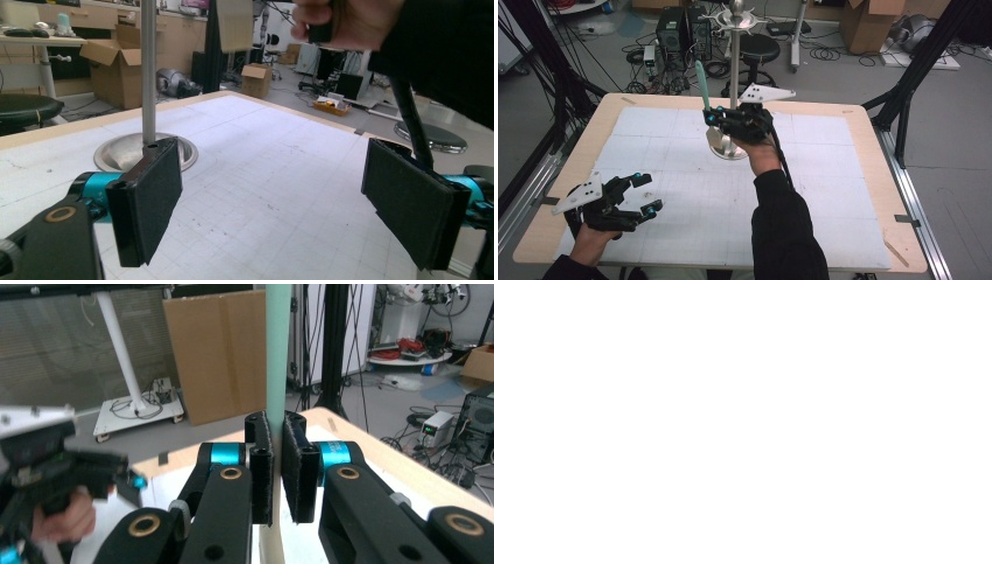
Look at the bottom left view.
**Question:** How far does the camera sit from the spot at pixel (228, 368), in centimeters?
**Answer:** Roughly 189.0 centimeters

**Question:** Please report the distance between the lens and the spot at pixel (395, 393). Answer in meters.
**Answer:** Roughly 2.178 meters

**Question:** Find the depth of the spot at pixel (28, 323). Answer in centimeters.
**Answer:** Roughly 187.8 centimeters

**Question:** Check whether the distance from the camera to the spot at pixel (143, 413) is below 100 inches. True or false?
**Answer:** True

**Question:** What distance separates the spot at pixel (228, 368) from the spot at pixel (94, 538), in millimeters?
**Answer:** Roughly 1619 millimeters

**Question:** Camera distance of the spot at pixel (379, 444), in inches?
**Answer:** Roughly 21.2 inches

